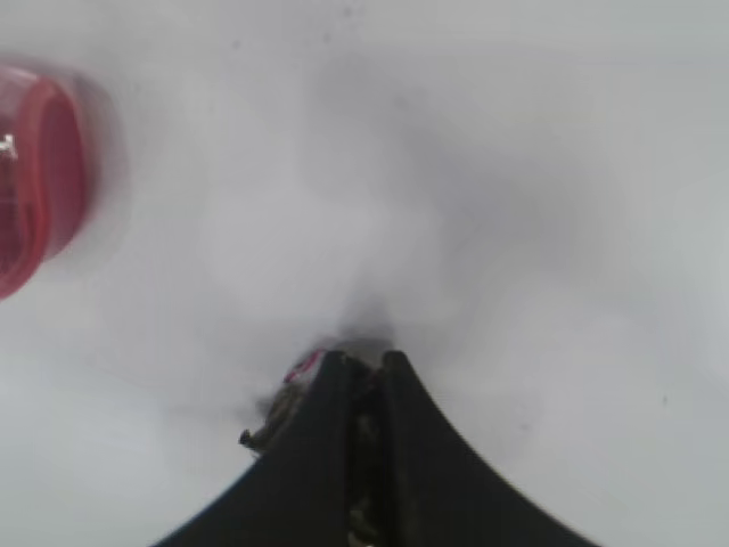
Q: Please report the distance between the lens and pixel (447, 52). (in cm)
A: 9.6 centimeters.
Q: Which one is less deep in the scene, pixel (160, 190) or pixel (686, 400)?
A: Pixel (160, 190).
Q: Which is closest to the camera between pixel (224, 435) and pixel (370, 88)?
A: Pixel (370, 88).
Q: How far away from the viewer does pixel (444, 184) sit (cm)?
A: 10.6 centimeters.
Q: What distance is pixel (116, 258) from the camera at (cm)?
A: 11.1 centimeters.
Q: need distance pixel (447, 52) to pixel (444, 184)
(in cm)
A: 2.3 centimeters.
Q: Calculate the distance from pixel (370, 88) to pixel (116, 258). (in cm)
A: 6.0 centimeters.
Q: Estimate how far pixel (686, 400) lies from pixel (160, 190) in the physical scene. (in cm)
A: 12.4 centimeters.
